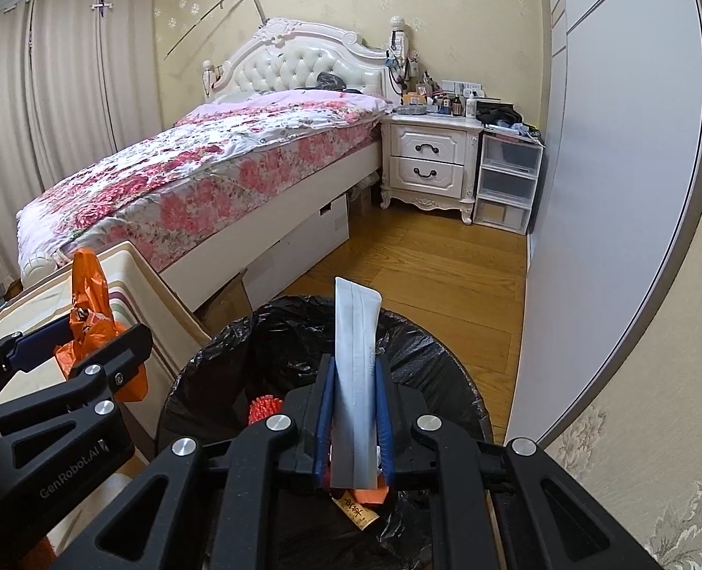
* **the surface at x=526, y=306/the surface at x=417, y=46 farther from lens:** the surface at x=417, y=46
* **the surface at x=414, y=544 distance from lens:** 15.5 centimeters
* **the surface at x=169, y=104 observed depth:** 240.8 centimeters
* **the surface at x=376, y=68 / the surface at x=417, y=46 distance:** 31.1 centimeters
